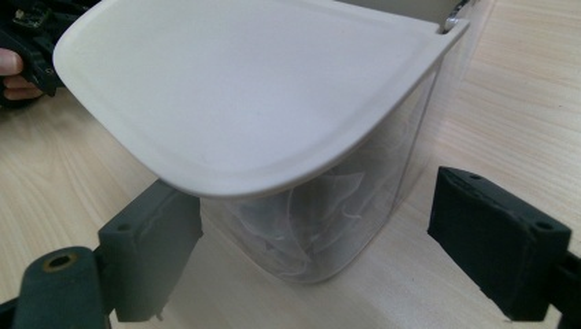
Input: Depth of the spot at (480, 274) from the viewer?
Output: around 0.080 m
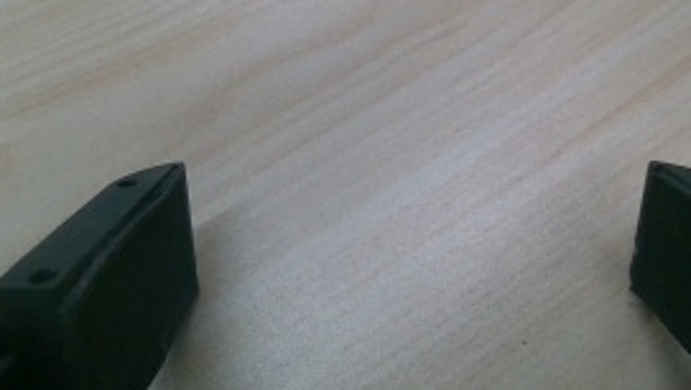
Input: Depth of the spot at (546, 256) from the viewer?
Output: around 0.104 m
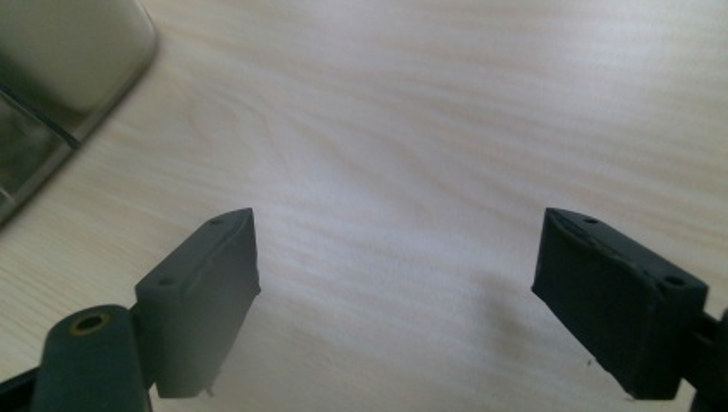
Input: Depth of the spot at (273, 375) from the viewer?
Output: around 0.115 m
